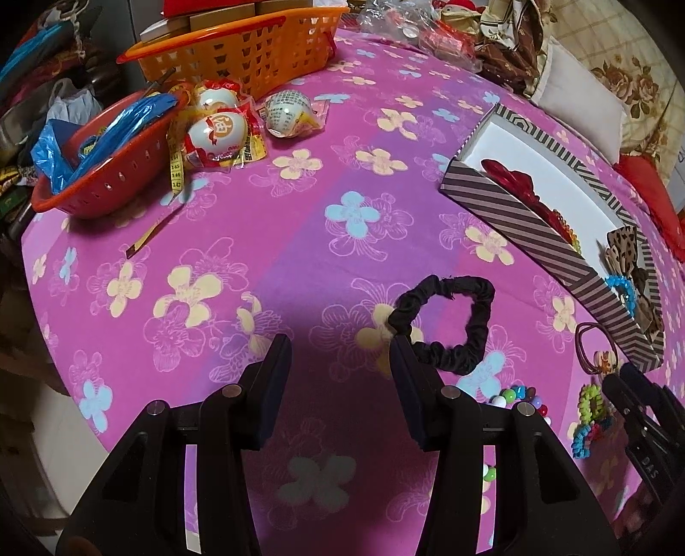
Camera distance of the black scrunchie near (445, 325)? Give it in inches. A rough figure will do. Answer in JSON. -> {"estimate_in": 6}
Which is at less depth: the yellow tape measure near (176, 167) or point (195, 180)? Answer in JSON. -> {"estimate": "yellow tape measure near (176, 167)"}
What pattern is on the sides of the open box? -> Diagonal stripes
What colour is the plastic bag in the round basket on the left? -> Blue
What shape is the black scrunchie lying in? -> It is lying in a rough, squarish loop.
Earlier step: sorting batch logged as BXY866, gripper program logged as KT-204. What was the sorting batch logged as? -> BXY866
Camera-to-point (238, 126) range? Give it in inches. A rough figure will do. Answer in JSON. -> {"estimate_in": 7}
